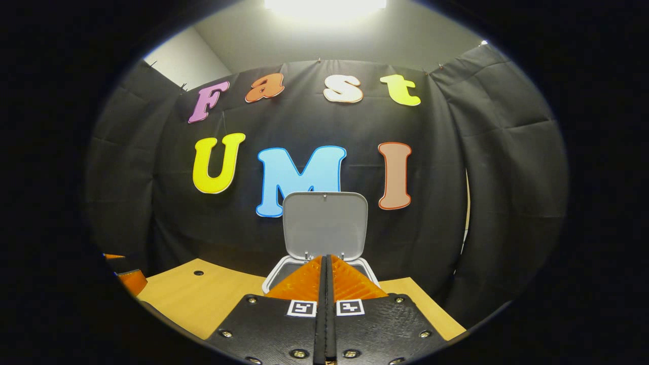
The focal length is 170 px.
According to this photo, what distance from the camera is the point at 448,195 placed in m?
0.560

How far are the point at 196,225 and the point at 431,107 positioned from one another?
136.1 centimetres

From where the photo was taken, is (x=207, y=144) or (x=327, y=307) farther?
(x=207, y=144)

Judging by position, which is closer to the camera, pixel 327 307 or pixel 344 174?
pixel 327 307

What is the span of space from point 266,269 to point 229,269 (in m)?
0.237

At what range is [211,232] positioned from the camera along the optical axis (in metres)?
0.595

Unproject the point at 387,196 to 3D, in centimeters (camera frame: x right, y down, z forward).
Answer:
(24.3, 3.8, 60.2)

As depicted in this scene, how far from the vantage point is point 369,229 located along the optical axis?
0.611 meters

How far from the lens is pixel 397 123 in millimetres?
604

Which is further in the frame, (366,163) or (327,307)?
(366,163)

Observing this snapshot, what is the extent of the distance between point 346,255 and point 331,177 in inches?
12.32

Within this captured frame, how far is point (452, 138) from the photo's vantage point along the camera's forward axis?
1.804ft

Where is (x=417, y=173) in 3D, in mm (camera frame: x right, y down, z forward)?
(395, -72, 612)

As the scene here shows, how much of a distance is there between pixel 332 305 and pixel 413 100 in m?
0.902

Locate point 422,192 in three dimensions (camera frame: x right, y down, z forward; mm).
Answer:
(428, 25, 617)

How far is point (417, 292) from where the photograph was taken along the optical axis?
0.472 metres

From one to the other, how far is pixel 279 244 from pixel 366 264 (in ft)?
1.291

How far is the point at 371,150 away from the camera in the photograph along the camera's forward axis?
23.44 inches

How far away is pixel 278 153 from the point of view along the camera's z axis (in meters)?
0.588

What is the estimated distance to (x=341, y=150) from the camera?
578 millimetres

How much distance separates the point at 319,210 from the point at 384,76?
855 mm
